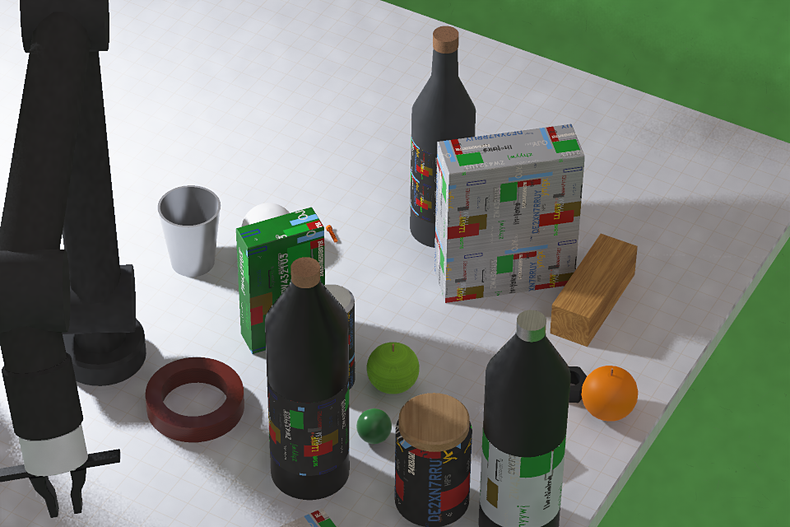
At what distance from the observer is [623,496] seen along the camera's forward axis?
3666 mm

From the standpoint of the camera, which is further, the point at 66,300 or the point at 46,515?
the point at 46,515

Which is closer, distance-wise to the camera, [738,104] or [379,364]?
[379,364]

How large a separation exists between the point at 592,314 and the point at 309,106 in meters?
0.551

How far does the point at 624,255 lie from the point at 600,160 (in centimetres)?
23.3

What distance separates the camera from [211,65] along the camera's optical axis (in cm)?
330.3

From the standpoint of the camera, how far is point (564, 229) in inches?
115.53

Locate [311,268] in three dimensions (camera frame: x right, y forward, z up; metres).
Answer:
(-0.086, 2.566, -0.005)

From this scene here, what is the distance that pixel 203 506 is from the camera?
2741 millimetres

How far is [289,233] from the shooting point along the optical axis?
110.79 inches

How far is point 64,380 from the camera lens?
2339 mm

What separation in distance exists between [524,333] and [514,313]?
45.9cm

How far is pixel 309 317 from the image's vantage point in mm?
2580

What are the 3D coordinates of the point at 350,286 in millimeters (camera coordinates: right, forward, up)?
(-53, 2996, -28)

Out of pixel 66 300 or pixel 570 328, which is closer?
pixel 66 300

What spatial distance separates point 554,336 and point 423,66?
52.7 cm

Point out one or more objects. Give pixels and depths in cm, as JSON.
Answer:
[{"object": "cup", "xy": [190, 228], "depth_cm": 293.8}, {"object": "jar", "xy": [433, 459], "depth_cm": 263.9}]

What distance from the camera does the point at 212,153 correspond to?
3173 mm
